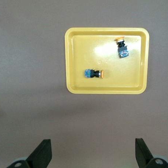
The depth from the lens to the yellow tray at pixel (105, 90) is 600 millimetres.
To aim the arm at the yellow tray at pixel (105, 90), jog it 28 millimetres to the right and 3 millimetres up.
